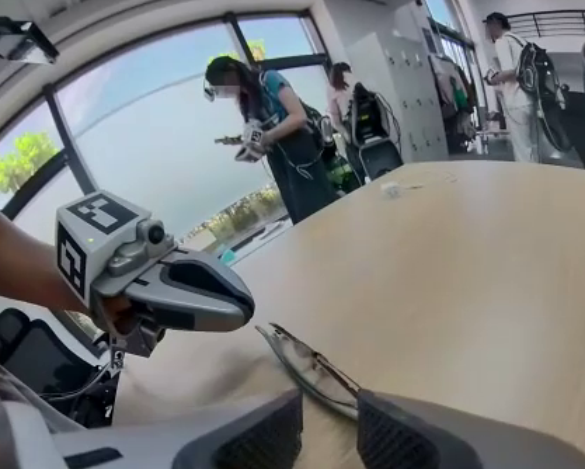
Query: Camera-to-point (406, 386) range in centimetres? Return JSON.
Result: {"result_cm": 11.3}
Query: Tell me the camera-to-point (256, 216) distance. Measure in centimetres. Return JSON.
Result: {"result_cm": 226.2}
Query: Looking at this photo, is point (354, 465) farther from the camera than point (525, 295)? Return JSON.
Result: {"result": false}
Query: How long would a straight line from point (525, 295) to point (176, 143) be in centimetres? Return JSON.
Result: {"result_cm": 227.5}
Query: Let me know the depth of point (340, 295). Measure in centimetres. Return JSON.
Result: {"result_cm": 24.1}
